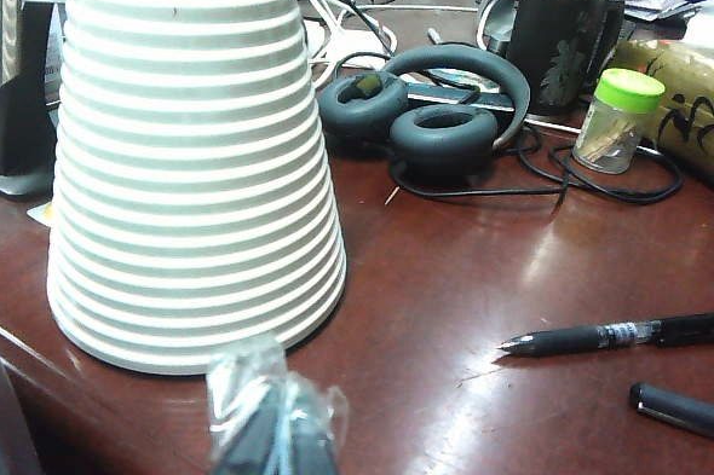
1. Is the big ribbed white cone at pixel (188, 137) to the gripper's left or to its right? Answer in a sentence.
To reach the big ribbed white cone at pixel (188, 137), the hand has to go left.
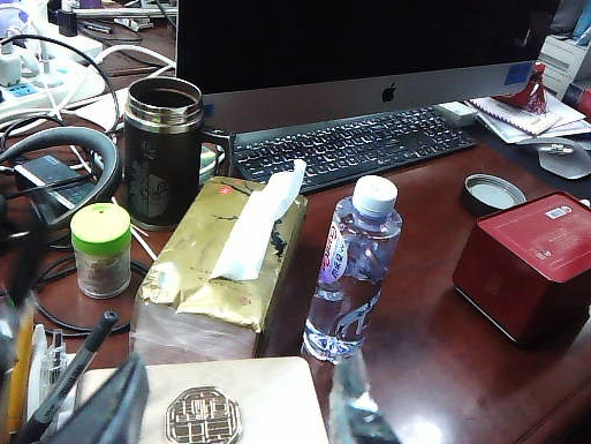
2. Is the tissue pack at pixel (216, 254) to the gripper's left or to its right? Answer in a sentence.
To reach the tissue pack at pixel (216, 254), the hand has to go left.
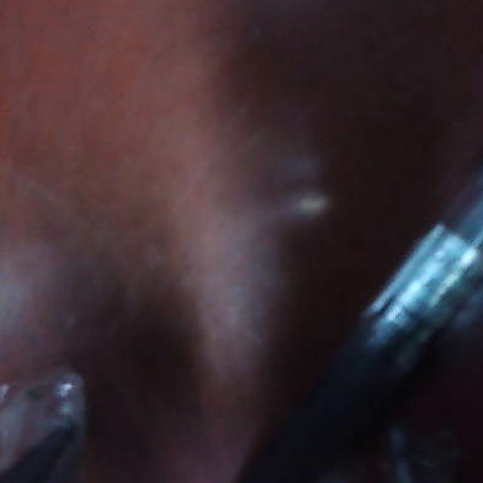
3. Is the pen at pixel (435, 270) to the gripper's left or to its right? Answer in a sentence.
To reach the pen at pixel (435, 270), the hand has to go right.
